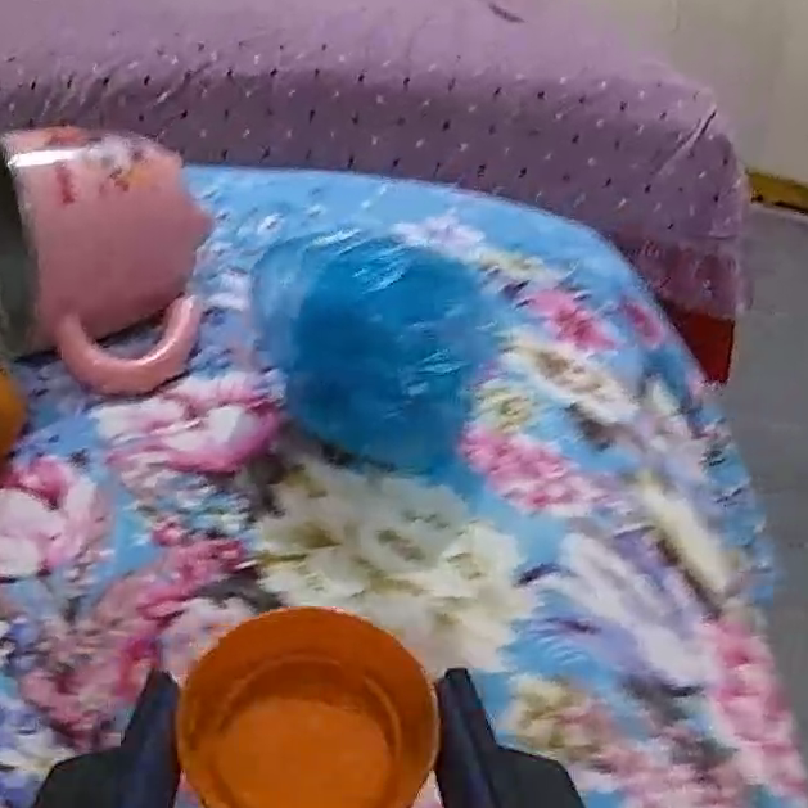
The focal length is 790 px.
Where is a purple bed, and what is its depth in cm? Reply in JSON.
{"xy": [171, 66], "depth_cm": 82.3}
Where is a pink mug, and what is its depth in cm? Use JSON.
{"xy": [81, 243], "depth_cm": 22.9}
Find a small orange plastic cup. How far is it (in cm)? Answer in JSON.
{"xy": [307, 734], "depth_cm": 11.3}
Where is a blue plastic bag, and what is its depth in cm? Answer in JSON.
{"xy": [377, 348], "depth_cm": 18.6}
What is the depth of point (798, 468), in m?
1.048
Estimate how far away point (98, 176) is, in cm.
23.0
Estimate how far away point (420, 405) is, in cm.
19.0
